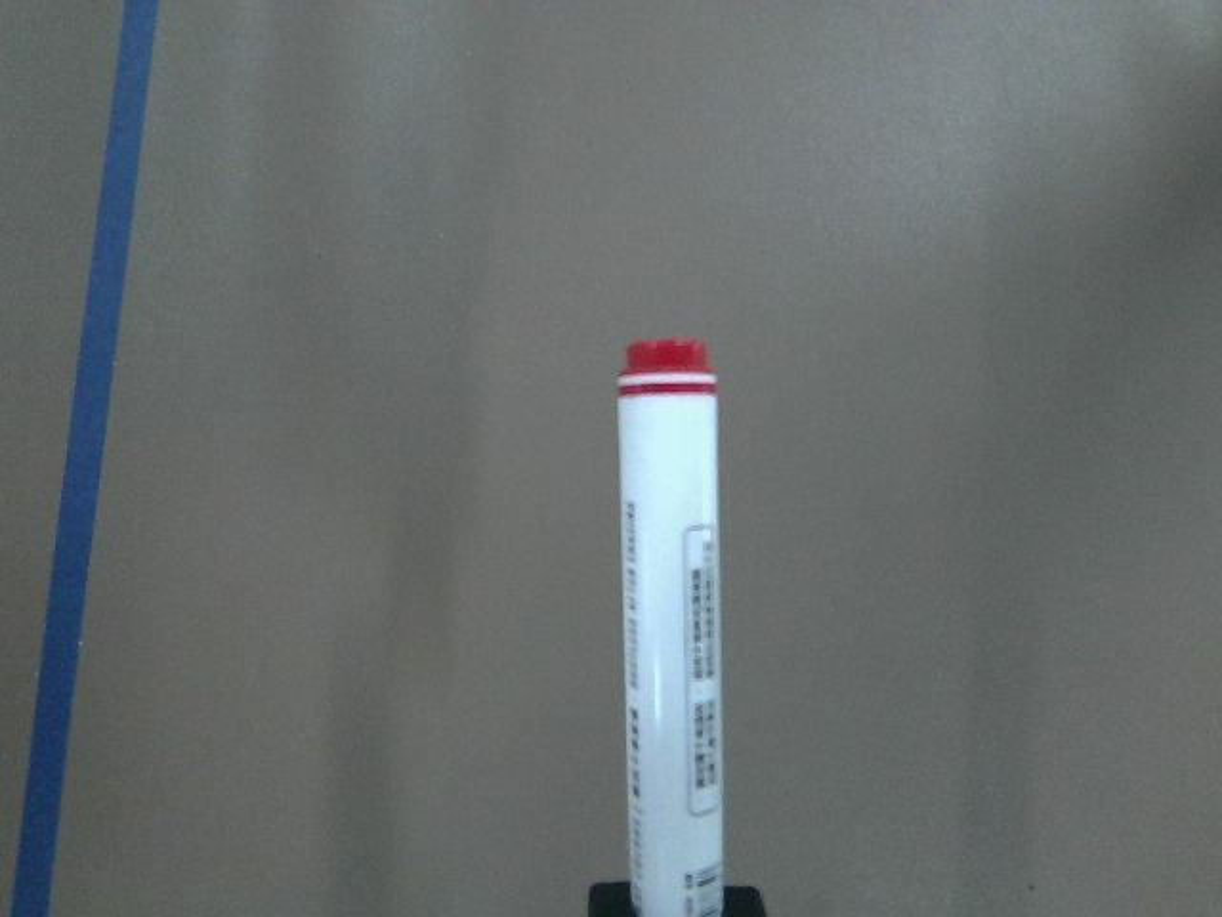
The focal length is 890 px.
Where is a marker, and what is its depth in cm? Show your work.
Position in the image: (669, 383)
Edges: (625, 628), (718, 627)
Apparent span = √((718 − 625)² + (628 − 627)²) = 93 px
Real span ≈ 1.3 cm
Distance = focal length × real span / apparent span = 890 × 1.3 / 93 = 12.4 cm
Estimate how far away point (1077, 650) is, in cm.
27.1
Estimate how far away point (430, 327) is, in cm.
25.9
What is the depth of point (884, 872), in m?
0.26
